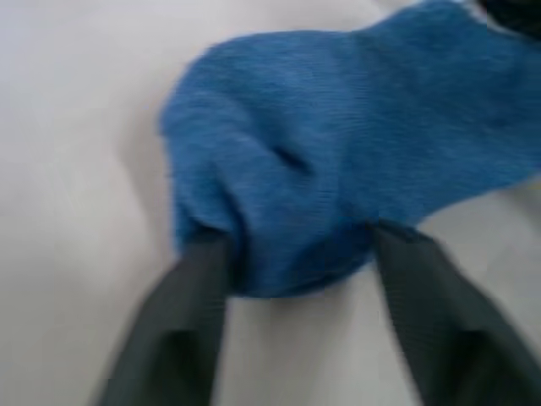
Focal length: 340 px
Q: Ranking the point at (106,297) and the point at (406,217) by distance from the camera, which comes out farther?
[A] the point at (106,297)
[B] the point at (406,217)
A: B
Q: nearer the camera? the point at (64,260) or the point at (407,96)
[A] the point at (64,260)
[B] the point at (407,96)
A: A
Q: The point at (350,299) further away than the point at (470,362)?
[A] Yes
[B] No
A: A
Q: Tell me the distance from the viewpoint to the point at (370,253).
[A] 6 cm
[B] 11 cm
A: B
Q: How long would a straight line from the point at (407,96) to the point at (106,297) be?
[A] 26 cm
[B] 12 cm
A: B
